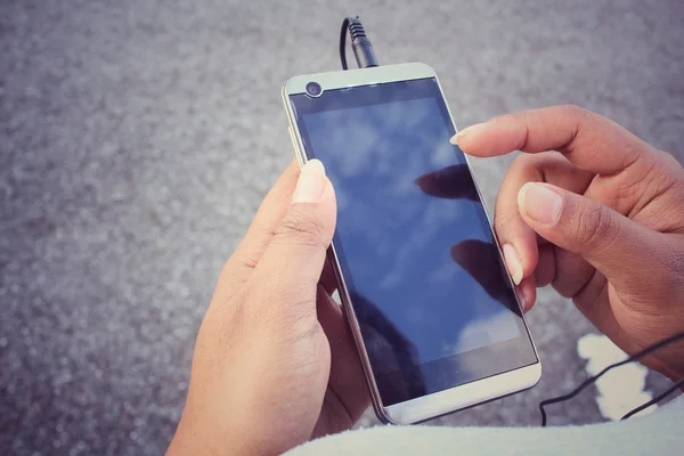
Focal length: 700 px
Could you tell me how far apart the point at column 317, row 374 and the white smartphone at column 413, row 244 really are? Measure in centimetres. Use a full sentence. The point at column 317, row 374 and the white smartphone at column 413, row 244 sit about 7 cm from each other.
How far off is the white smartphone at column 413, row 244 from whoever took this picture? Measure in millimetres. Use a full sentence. The depth of the white smartphone at column 413, row 244 is 287 mm.
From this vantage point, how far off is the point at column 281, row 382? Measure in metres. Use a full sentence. The point at column 281, row 382 appears at a camera distance of 0.24 m.
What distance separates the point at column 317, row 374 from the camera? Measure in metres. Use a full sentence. The distance from the camera to the point at column 317, row 374 is 0.25 m.
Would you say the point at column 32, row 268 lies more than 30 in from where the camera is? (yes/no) No.
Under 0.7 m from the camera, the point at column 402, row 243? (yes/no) Yes.
